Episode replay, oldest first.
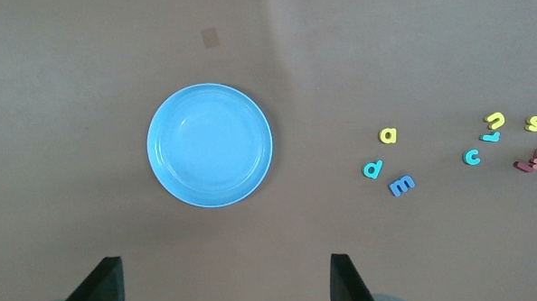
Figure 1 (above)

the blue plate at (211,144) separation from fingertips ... 413 millimetres
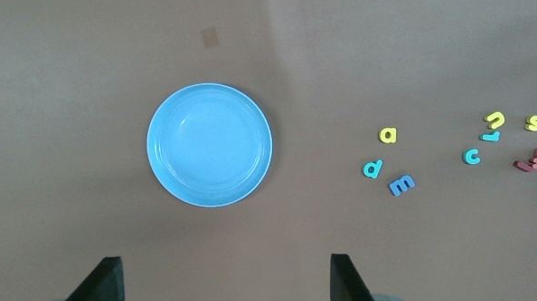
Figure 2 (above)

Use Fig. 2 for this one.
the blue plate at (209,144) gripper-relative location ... Left 56 millimetres, then up 3 millimetres, then forward 409 millimetres
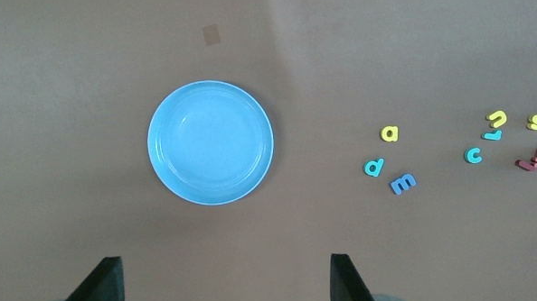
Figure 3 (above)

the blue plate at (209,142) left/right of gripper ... Left
